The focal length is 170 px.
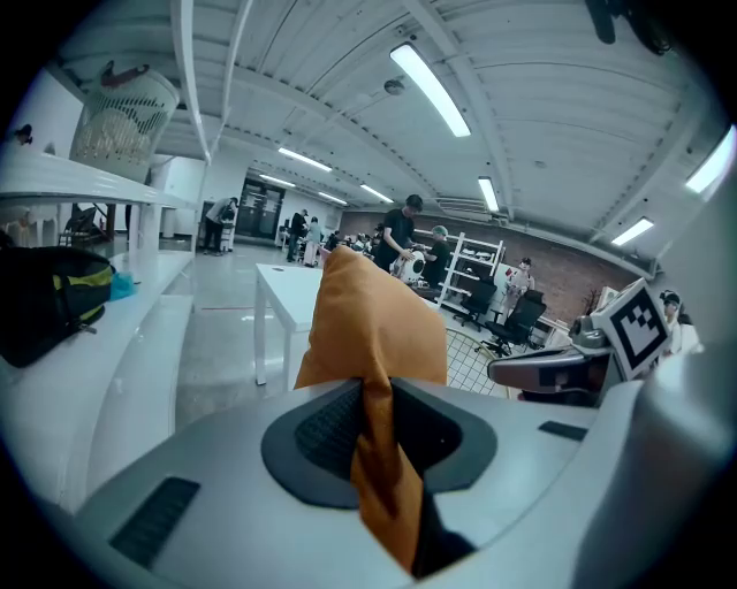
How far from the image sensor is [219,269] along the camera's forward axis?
2.52 meters

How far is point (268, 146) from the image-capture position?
9.423 feet

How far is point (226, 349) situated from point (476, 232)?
17.358 ft

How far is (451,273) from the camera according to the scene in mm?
4098

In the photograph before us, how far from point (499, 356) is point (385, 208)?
203.09 inches

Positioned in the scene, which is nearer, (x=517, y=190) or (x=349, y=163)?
(x=517, y=190)

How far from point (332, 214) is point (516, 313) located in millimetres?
6180

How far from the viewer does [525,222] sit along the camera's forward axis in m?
3.18

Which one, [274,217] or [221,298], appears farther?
[274,217]

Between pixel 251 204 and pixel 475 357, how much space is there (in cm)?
726.1

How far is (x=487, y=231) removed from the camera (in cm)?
386.3

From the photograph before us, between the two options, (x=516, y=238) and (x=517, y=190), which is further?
(x=516, y=238)

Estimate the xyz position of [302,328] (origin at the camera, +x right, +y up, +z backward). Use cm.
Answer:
(-16.2, -8.7, -39.2)

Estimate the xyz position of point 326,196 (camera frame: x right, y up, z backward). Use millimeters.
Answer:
(-1545, 3358, -5516)

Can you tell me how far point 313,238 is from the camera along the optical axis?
15.192ft

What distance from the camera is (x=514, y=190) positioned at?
8.032ft

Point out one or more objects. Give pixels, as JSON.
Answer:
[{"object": "fabric", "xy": [371, 345]}]

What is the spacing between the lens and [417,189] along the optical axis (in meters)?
4.23
